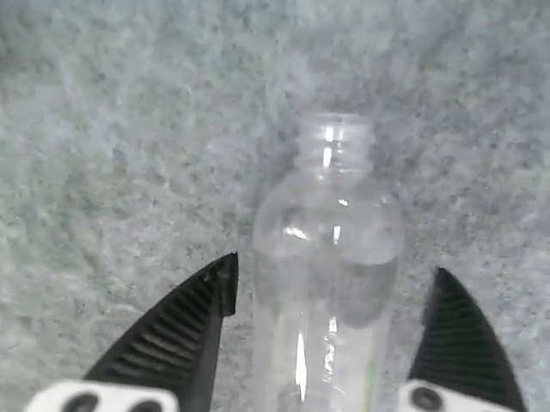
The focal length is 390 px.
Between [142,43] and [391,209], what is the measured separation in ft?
0.31

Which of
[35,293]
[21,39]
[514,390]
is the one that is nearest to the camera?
[514,390]

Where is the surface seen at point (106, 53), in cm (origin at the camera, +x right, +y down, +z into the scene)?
(-5.2, -4.5, 11.5)

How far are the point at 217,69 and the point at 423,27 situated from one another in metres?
0.06

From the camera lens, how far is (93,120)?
12.1cm

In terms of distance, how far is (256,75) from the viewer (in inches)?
4.66

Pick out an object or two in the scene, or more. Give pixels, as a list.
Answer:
- clear bottle (326, 250)

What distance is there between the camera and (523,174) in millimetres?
132

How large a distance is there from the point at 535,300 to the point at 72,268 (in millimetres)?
174

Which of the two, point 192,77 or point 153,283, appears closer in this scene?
point 192,77

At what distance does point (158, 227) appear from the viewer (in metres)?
0.14

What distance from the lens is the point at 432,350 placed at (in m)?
0.09

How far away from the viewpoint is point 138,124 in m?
0.12

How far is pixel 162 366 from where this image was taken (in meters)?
0.08

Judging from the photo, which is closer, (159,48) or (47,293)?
(159,48)

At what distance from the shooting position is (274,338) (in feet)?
0.48

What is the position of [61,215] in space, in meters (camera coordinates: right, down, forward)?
(-0.075, 0.003, 0.132)

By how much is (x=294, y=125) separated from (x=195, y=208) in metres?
0.04
